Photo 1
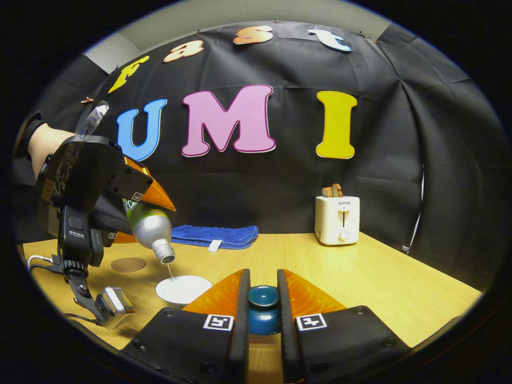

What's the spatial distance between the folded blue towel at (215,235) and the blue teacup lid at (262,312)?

0.527 meters

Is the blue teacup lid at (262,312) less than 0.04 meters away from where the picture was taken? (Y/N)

N

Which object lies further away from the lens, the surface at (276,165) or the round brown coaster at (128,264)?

The surface at (276,165)

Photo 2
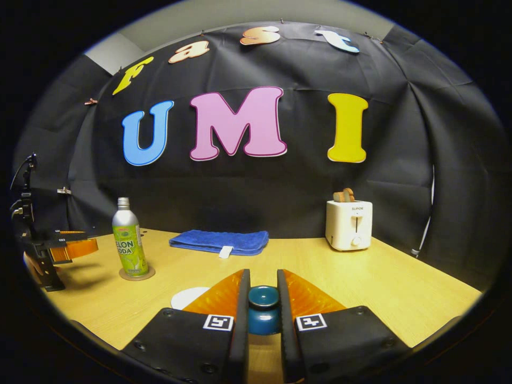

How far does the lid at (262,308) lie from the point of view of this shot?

0.088 meters

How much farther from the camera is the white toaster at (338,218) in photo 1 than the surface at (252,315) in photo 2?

0.362 meters

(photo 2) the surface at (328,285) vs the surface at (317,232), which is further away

The surface at (317,232)

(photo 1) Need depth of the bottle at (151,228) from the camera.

0.194 meters

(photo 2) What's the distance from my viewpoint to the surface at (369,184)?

0.561 meters

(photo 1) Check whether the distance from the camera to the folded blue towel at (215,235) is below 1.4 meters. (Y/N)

Y

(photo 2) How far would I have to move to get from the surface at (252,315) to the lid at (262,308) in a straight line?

0.009 meters

